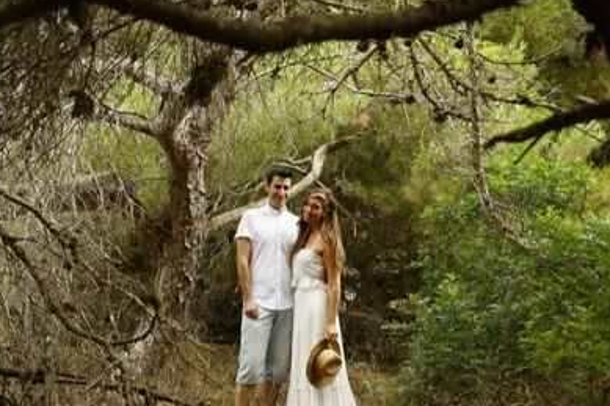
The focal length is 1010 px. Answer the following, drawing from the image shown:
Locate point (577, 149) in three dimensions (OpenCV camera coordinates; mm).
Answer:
(2542, -492, 9520)

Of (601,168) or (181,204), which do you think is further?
(181,204)

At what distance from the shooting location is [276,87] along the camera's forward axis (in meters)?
9.00

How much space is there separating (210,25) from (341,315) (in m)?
9.18

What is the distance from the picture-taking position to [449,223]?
23.5 feet

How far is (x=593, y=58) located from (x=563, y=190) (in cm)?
299

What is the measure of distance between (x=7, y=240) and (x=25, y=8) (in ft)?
5.34

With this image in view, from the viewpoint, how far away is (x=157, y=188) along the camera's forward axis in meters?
9.80

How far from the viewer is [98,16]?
404 centimetres

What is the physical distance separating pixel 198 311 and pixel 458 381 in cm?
503

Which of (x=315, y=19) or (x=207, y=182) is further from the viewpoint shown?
(x=207, y=182)

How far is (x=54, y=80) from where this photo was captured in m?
3.59

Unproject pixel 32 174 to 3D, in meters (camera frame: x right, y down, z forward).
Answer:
(-1.18, -0.12, 4.32)

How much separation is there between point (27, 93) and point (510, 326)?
3299mm

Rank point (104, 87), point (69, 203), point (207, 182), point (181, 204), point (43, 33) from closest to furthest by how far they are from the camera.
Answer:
point (43, 33), point (104, 87), point (69, 203), point (181, 204), point (207, 182)

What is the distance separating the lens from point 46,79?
3566mm

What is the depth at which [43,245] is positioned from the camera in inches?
167

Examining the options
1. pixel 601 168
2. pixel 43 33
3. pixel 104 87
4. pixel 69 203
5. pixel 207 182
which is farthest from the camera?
pixel 207 182

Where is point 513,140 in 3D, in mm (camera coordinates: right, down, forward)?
(510, -152, 2497)

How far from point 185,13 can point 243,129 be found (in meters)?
7.31

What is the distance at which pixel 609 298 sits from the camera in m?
4.24

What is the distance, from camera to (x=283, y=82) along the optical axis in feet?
27.0

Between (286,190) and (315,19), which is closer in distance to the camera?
(315,19)
